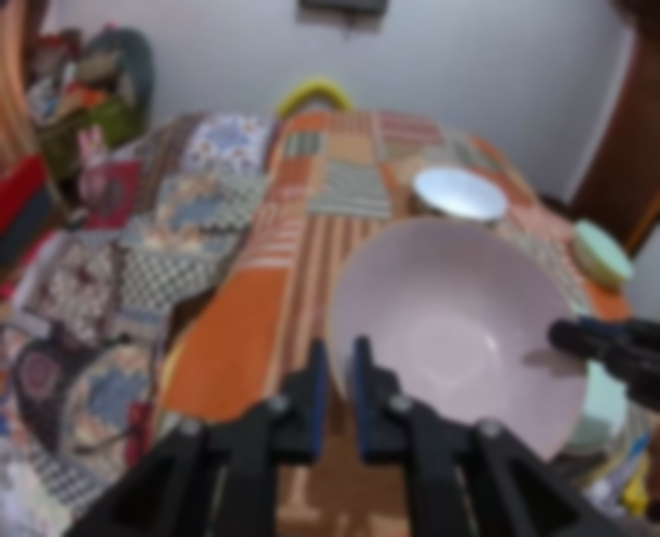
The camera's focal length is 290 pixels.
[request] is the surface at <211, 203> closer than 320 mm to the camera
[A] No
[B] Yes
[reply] A
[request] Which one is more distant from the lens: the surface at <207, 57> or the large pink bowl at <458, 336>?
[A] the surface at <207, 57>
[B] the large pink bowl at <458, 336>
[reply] A
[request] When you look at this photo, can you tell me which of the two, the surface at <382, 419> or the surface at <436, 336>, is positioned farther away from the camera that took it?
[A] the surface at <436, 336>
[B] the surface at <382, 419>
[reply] A
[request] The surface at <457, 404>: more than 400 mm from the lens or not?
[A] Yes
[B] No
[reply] B
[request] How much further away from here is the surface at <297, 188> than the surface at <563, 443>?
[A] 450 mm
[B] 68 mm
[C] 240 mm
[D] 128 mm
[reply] A
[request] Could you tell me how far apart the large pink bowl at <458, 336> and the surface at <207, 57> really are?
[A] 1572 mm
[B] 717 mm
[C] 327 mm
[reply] A
